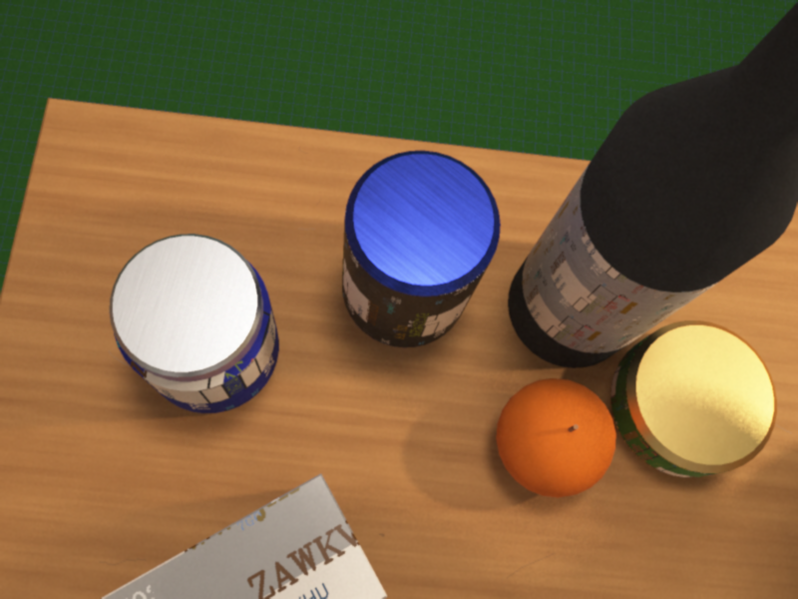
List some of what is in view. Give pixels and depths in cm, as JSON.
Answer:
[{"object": "jar", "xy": [196, 322], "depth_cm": 37.8}]

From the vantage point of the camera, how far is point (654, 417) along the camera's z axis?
1.454ft

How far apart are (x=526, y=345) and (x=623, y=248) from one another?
0.167 metres

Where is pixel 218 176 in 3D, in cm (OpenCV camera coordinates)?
(-11.0, -7.5, 50.1)

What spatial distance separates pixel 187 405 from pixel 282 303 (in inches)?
3.30

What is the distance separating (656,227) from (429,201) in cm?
11.9

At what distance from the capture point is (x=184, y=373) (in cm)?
37.2

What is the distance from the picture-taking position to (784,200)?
0.949 feet

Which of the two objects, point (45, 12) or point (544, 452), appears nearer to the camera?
point (544, 452)

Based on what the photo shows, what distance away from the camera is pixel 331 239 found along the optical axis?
0.495m

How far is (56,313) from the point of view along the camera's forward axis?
469 mm

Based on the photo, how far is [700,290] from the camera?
343mm

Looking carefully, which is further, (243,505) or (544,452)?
(243,505)

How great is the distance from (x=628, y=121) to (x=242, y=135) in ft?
0.895

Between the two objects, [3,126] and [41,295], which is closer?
[41,295]

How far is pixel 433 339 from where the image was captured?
472 mm

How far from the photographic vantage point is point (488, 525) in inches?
17.88

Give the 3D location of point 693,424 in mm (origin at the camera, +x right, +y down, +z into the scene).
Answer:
(159, 67, 444)
